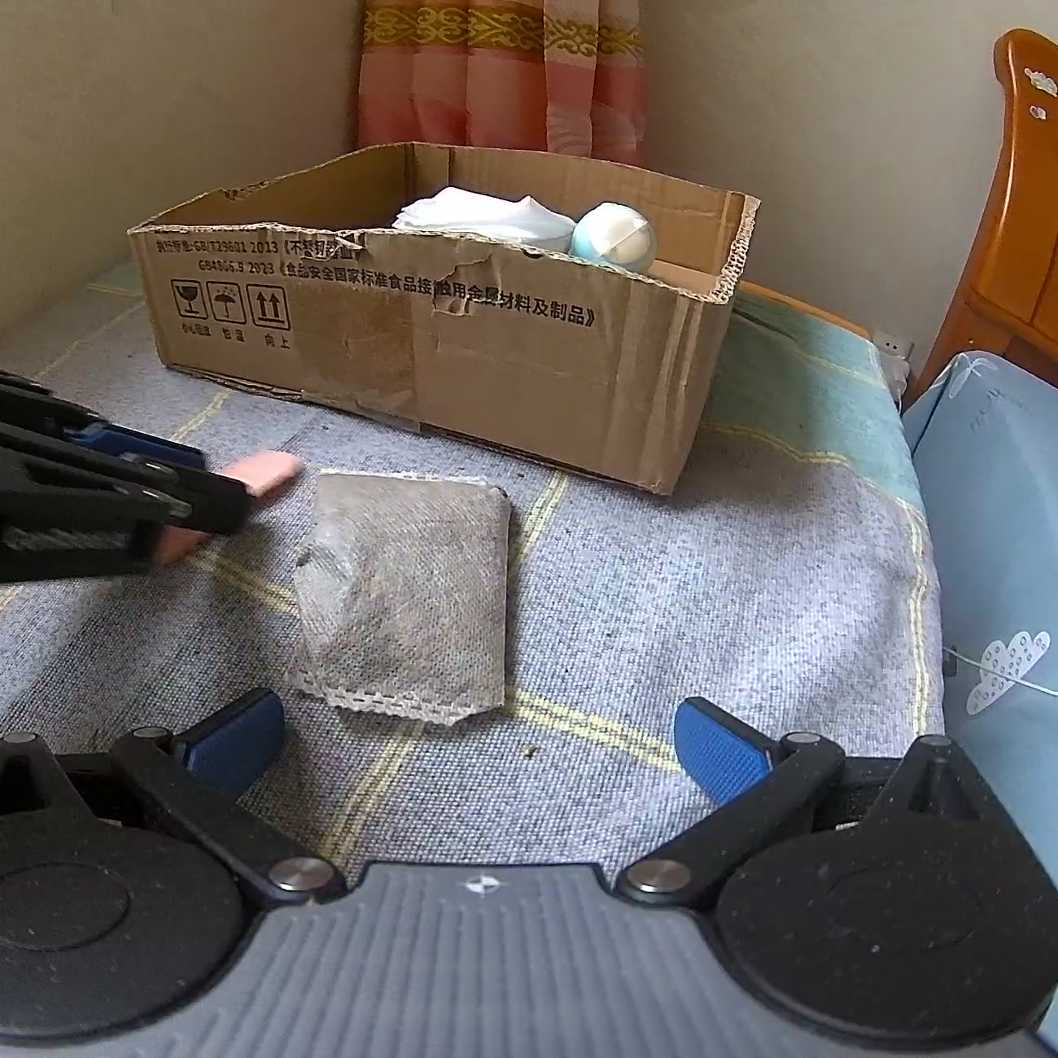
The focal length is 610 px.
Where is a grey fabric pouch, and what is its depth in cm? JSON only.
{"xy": [400, 574], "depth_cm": 16.7}
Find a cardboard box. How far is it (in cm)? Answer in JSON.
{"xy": [287, 288], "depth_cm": 20.2}
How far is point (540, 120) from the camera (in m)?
0.575
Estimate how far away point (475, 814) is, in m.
0.134
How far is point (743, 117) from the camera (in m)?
0.743
